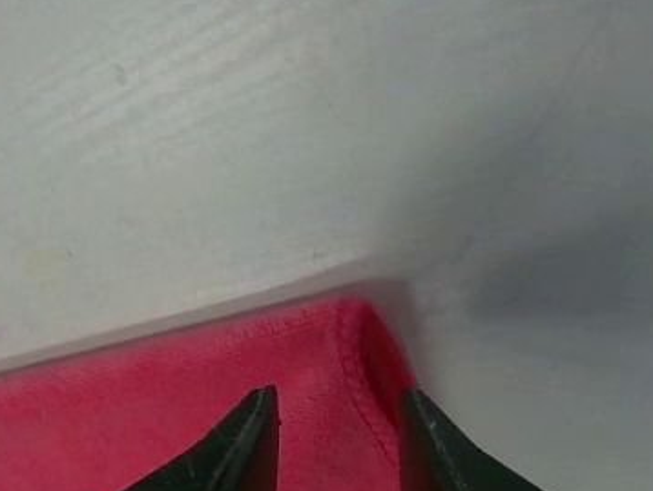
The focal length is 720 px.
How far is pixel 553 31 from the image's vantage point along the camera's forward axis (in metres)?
0.14

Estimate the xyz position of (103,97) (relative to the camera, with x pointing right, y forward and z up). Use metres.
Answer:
(-0.054, 0.180, 0.036)

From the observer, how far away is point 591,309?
6.05 inches

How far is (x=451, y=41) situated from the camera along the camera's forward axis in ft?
0.48

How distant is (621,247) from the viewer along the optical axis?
0.15 meters

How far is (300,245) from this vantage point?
17.5 cm

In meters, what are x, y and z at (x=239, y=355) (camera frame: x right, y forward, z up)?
(-0.023, 0.190, -0.029)

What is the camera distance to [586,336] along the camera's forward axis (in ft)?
0.51

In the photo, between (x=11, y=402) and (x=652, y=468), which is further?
(x=11, y=402)

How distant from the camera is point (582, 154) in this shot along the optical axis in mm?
143

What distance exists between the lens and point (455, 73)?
0.15m

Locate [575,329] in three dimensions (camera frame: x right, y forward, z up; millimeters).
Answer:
(55, 157, -19)

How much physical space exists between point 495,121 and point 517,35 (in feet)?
0.06

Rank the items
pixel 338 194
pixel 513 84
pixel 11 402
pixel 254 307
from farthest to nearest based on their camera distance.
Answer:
pixel 11 402 > pixel 254 307 > pixel 338 194 > pixel 513 84

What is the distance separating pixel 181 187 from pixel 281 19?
0.161 feet

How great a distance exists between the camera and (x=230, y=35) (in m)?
0.16

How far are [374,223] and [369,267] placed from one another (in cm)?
1.1

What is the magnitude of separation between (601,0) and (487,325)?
0.07 metres

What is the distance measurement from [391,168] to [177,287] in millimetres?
70

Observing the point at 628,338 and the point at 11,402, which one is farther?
the point at 11,402

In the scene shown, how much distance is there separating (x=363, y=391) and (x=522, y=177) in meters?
0.06

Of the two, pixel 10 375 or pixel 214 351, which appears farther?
pixel 10 375

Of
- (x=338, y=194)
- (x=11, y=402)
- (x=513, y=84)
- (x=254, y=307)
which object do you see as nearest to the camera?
(x=513, y=84)
